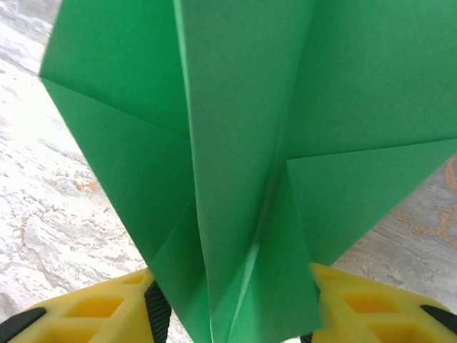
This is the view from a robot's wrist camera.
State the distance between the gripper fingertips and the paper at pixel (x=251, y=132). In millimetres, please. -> 50 mm.
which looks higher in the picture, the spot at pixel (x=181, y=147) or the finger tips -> The spot at pixel (x=181, y=147).
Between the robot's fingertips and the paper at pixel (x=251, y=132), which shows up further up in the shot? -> The paper at pixel (x=251, y=132).
